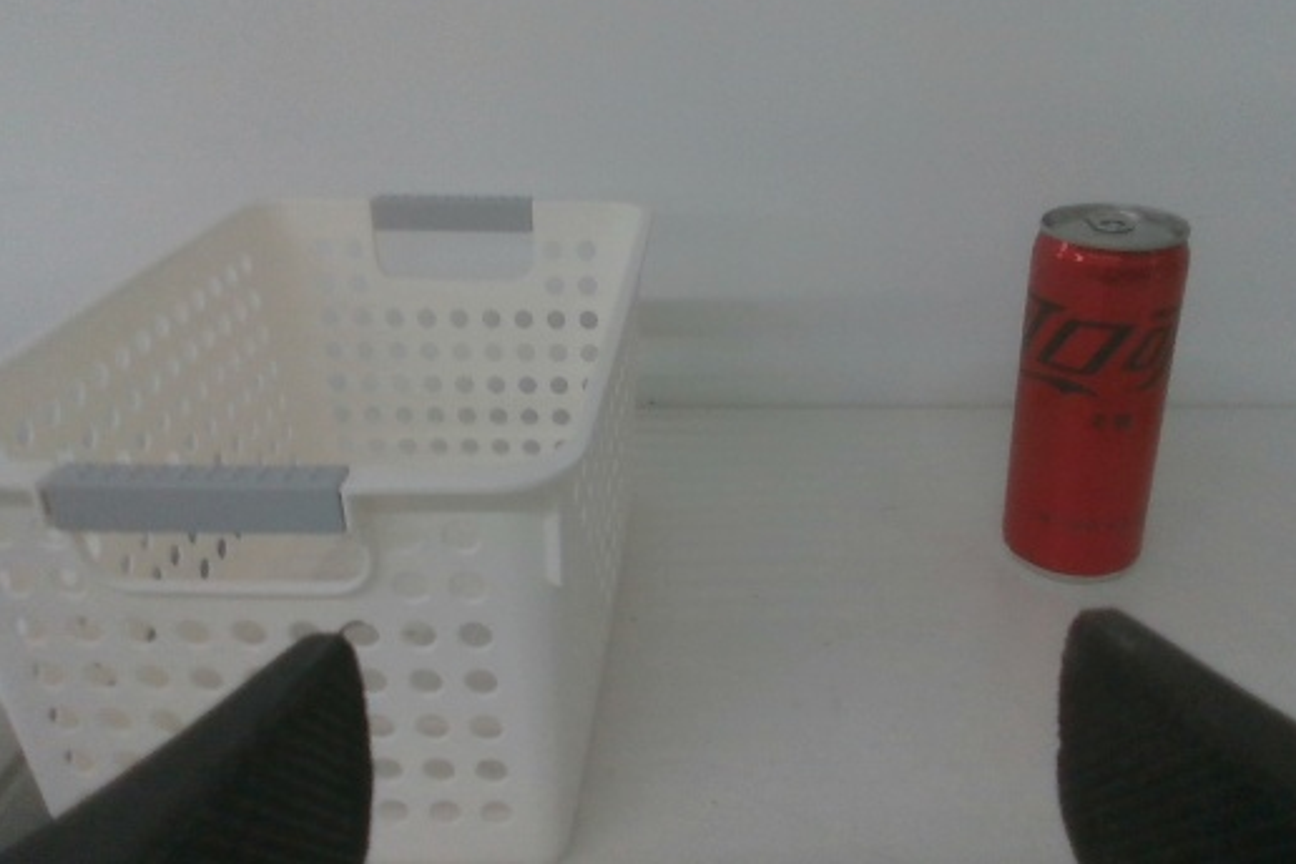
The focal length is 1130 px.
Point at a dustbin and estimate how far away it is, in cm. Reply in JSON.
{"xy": [478, 360], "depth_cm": 54.0}
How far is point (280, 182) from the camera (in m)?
0.593
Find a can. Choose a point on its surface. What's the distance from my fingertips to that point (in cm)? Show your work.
Where the fingertips would meet: pixel (725, 691), depth ≈ 11.9 cm
Can: pixel (1096, 390), depth ≈ 42.3 cm
Forward = object depth − fingertip depth = 42.3 − 11.9 = 30.4 cm
Right of the fingertips ≈ 14.7 cm
Down from the fingertips ≈ -3.9 cm
Straight-line distance = √(forward² + right² + down²) = √(30.4² + 14.7² + (-3.9)²) = 34.0 cm
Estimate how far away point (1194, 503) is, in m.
0.527
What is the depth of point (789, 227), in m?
0.602
